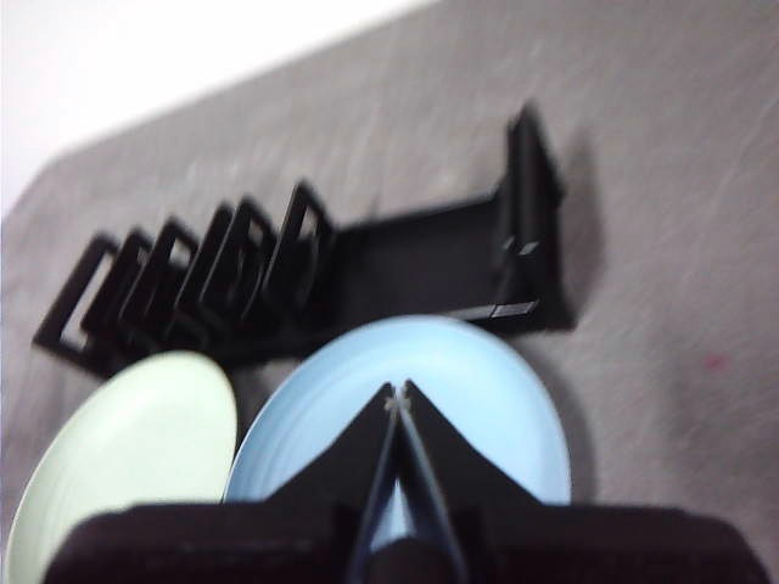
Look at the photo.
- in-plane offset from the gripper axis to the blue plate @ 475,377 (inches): 1.8 right, then 3.6 down
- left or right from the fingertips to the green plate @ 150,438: left
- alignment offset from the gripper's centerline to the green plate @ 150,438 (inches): 7.4 left, then 7.3 down
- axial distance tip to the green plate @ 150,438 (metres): 0.236
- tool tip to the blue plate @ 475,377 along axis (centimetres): 16.5
